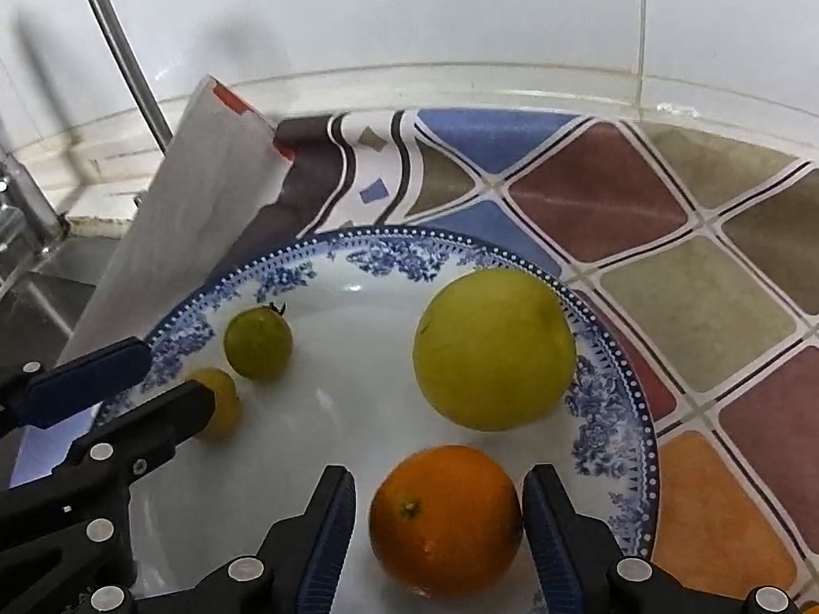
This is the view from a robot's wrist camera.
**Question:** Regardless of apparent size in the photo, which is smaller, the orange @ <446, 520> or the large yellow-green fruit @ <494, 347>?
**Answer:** The orange.

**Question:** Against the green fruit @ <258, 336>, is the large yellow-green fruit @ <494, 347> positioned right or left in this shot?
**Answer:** Right.

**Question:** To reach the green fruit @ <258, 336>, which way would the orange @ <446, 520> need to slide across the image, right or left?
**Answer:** Left.

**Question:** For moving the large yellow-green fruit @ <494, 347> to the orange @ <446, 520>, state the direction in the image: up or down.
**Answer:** Down.

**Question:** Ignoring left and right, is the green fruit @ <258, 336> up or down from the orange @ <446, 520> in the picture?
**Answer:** Up.

